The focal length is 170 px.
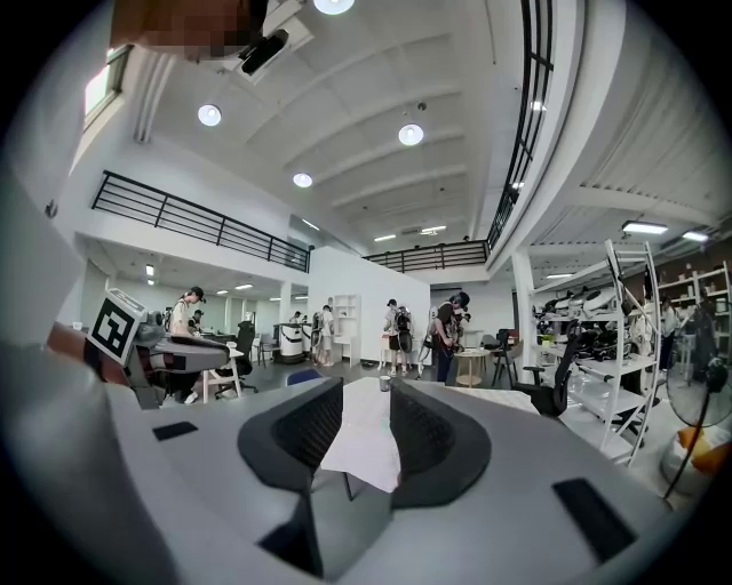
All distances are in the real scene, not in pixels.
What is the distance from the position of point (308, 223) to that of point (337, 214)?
1601mm

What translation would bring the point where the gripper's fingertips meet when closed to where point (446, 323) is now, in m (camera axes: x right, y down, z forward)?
(1.110, 0.364, 2.160)

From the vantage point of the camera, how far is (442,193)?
6.004 meters

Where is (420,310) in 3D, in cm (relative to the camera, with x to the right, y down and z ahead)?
(128.0, 39.2, 406.9)

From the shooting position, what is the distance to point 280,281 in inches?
192.91

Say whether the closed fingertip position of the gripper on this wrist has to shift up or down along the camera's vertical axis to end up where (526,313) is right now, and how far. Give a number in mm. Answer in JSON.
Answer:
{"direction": "down", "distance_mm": 273}

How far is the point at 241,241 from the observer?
13.068ft

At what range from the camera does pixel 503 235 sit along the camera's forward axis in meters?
2.666

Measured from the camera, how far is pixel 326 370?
3.720 meters

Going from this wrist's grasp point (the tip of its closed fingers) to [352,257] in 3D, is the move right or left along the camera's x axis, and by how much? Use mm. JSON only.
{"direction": "left", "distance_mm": 423}

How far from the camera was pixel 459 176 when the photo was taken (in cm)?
509.2

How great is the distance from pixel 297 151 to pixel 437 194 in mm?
5324

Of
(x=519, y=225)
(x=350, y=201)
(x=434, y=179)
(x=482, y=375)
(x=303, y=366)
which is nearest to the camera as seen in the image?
(x=519, y=225)

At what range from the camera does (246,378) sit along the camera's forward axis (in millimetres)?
2709

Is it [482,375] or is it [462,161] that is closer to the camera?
[482,375]

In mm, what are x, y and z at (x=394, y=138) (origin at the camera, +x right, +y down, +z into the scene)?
(781, -4568, 4036)

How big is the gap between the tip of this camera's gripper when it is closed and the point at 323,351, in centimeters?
467.7

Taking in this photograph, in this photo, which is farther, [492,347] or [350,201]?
[350,201]

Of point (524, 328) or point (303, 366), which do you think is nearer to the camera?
point (524, 328)

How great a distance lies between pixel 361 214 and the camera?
24.871 feet

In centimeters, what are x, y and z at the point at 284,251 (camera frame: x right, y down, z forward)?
(-283.6, -144.0, 547.9)

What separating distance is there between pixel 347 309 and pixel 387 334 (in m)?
1.361

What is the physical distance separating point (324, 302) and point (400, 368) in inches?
116.94

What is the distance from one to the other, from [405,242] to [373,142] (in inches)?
220.55

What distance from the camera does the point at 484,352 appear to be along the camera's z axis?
2.103 meters

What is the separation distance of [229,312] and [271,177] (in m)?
6.781

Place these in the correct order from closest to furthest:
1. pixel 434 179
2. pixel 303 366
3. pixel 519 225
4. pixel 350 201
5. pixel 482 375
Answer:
pixel 519 225 < pixel 482 375 < pixel 303 366 < pixel 434 179 < pixel 350 201
